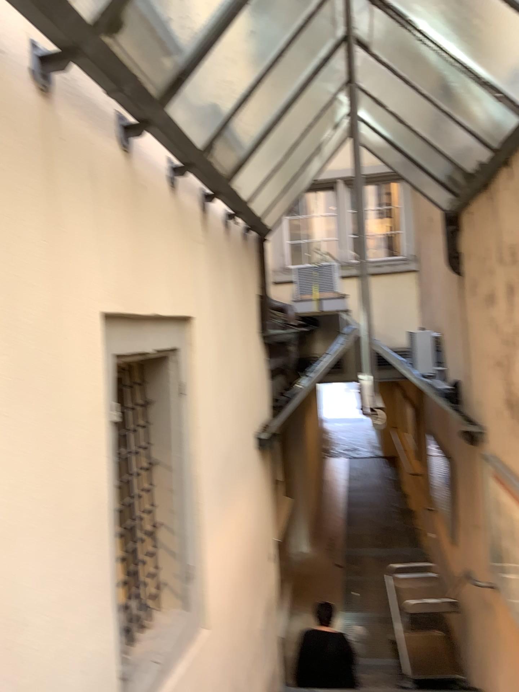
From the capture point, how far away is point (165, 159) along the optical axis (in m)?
2.73

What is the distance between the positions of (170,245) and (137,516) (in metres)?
1.33

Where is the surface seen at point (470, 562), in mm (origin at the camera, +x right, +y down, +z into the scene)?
(1666, 1734, 4578)

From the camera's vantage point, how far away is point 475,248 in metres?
4.20

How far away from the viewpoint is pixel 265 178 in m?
4.02

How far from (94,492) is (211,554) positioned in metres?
1.60

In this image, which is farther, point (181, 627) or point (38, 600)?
point (181, 627)

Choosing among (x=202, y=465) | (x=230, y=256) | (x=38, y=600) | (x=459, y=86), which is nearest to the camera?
(x=38, y=600)

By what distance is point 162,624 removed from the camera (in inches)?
110

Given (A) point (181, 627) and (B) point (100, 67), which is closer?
(B) point (100, 67)

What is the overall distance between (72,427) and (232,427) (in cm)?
226

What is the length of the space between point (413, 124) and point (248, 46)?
5.04ft

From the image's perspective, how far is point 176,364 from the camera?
2.99m

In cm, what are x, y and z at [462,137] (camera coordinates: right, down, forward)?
(116, -118, 330)

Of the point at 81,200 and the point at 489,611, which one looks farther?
the point at 489,611

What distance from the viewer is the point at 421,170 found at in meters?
4.29

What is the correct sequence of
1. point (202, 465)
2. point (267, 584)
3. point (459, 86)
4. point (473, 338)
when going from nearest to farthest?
point (459, 86) → point (202, 465) → point (473, 338) → point (267, 584)

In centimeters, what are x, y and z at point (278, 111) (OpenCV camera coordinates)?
(10, -131, 324)

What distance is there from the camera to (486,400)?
4.14m

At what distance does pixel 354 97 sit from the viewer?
3729 mm

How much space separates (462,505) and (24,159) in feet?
14.1

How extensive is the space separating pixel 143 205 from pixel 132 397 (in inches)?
37.8

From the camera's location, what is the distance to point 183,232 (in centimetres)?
301
